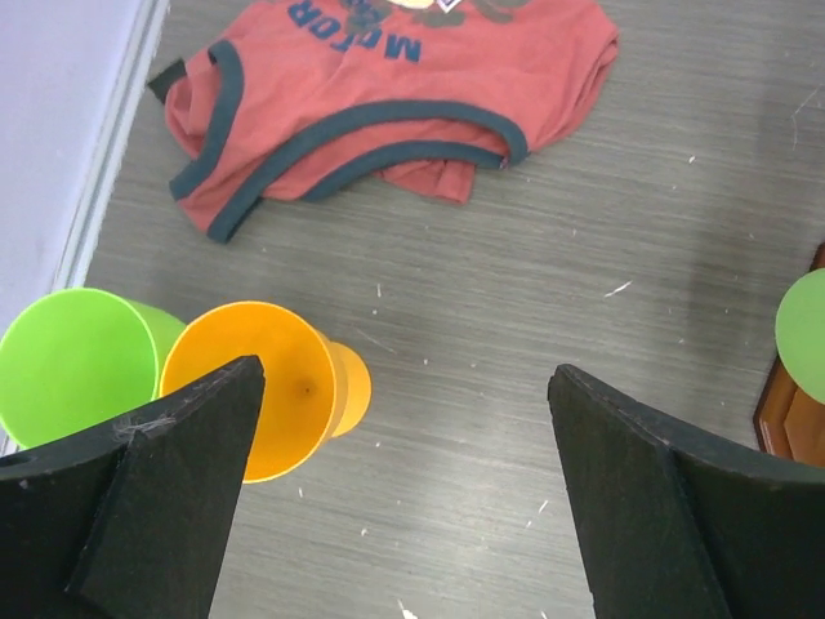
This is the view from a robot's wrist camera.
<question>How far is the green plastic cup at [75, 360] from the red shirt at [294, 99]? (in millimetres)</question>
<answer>226</answer>
